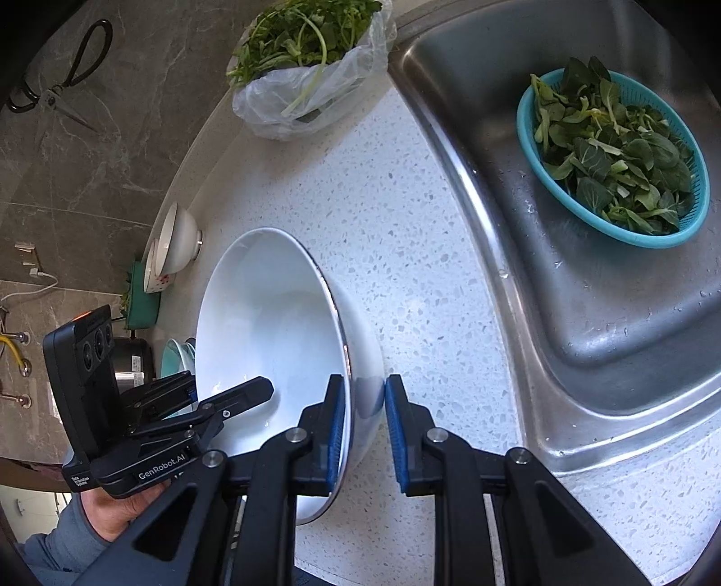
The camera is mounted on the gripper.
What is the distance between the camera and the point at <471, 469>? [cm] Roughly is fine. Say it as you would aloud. Six centimetres
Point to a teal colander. <532, 117>
